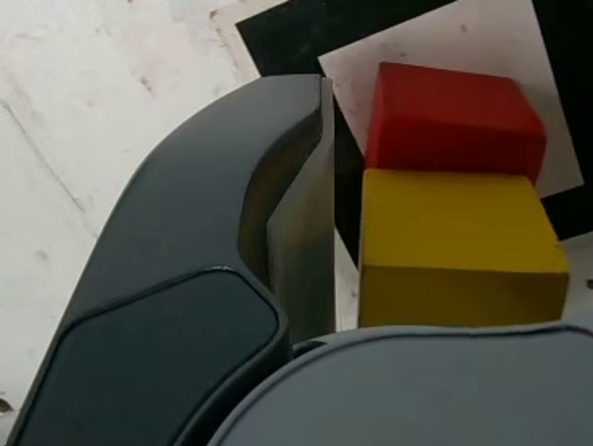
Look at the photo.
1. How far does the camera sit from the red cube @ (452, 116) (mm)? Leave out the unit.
151
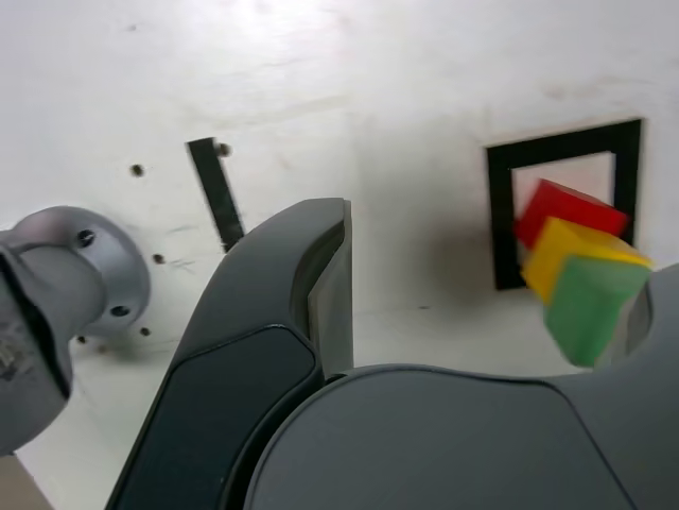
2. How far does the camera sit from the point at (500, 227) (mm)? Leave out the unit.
287
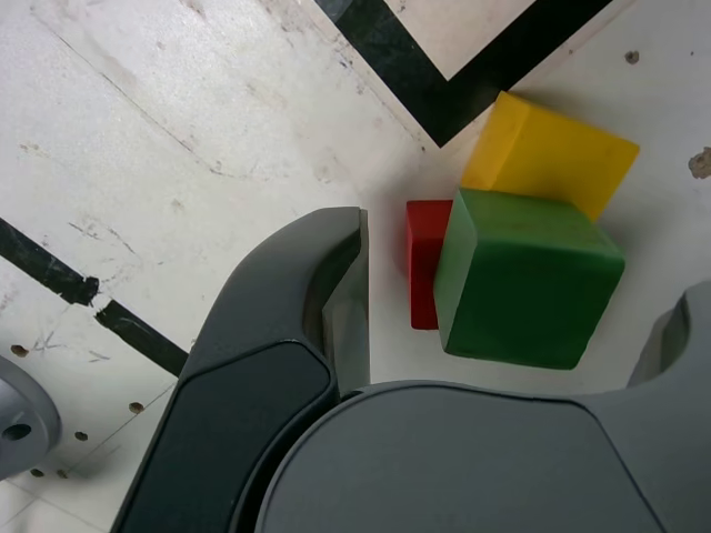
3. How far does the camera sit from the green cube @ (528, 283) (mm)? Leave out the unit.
119
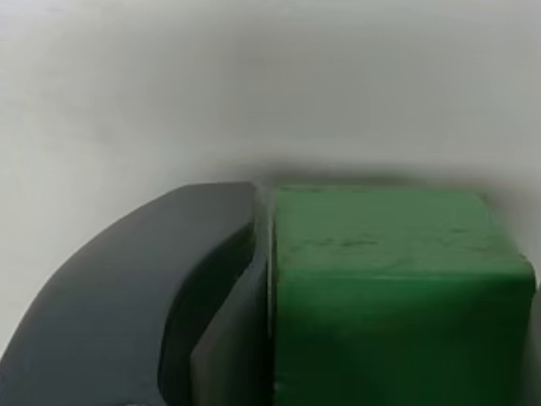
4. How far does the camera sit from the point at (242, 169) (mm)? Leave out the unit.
186
